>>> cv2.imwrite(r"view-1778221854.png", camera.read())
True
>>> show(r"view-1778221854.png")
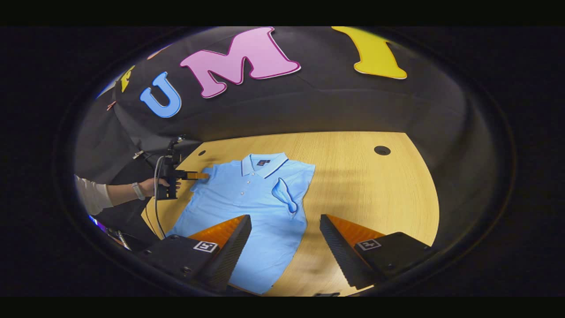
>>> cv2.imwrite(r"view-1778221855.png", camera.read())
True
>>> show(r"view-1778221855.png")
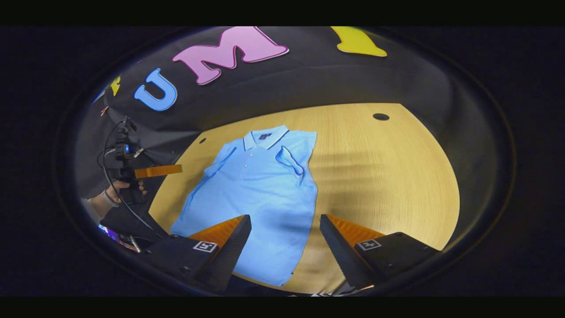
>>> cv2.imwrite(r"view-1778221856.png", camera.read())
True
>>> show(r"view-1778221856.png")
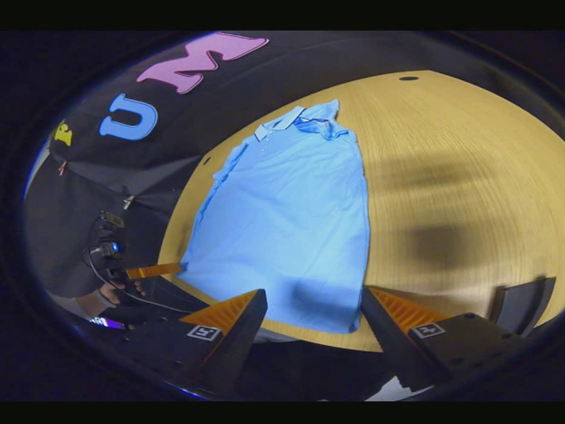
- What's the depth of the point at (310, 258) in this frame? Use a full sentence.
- The point at (310, 258) has a depth from the camera of 20.6 cm.
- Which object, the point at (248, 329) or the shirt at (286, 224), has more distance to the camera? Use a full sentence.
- Of the point at (248, 329) and the shirt at (286, 224), the more remote from the camera is the shirt at (286, 224).
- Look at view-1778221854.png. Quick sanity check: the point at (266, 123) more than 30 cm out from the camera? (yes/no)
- yes
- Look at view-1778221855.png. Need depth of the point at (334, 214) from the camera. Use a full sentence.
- The point at (334, 214) sits 24.8 cm from the camera.
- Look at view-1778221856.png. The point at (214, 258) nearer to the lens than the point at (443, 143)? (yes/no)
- no
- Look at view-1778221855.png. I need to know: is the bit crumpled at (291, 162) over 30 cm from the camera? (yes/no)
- yes
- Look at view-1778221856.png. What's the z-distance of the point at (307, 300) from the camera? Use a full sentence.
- Relative to the camera, the point at (307, 300) sits at a depth of 18.2 cm.
